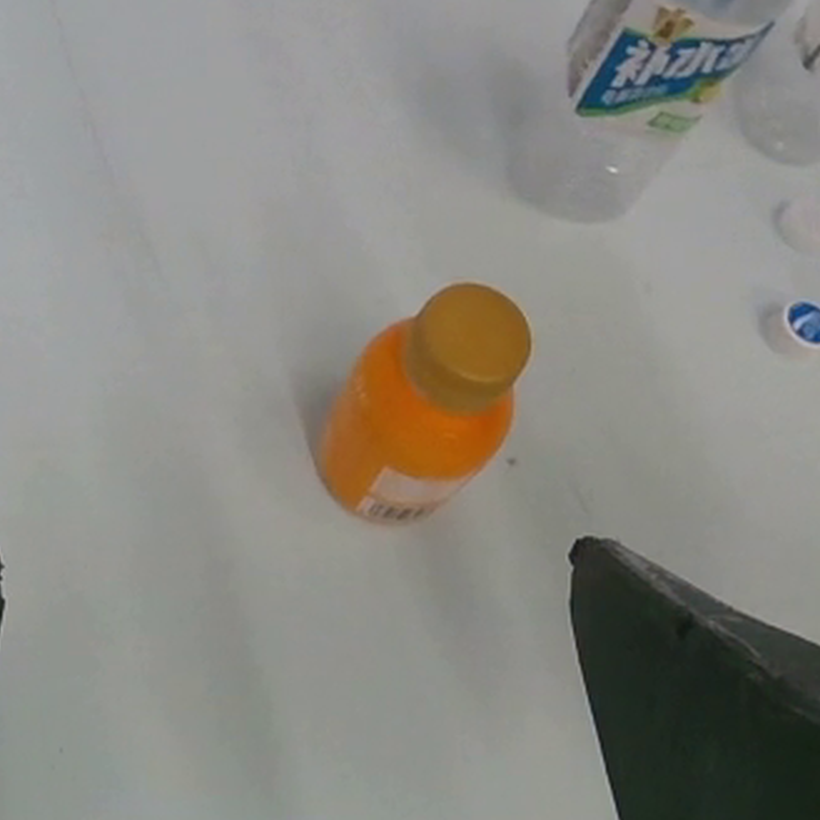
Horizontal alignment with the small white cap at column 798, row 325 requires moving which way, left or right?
Right.
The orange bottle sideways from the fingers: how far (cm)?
Right 4.7 cm.
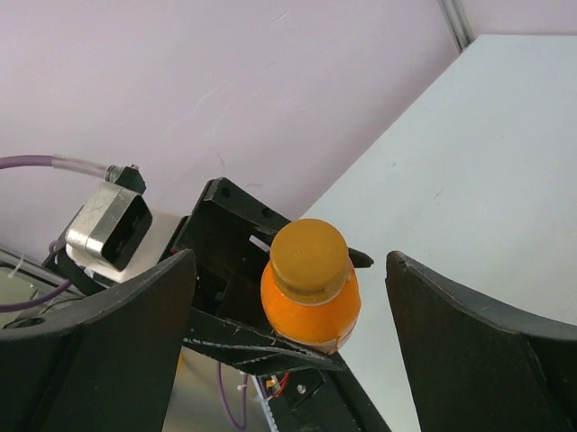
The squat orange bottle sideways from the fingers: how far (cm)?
Right 0.9 cm.
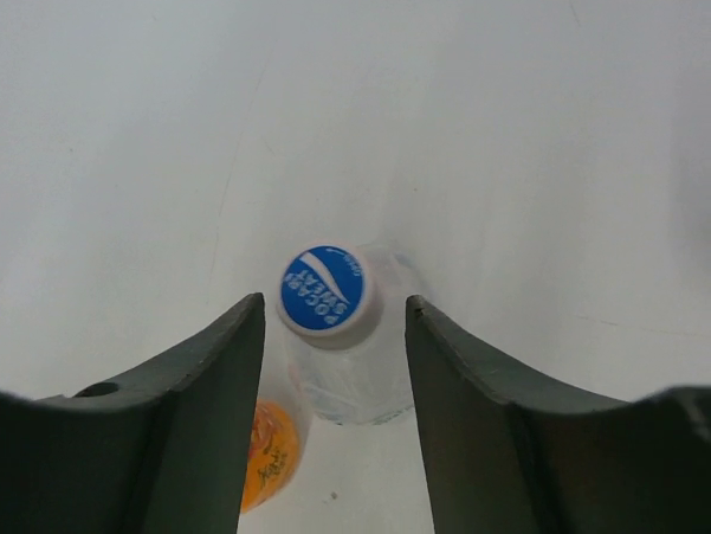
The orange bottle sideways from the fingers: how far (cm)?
Left 3.3 cm.
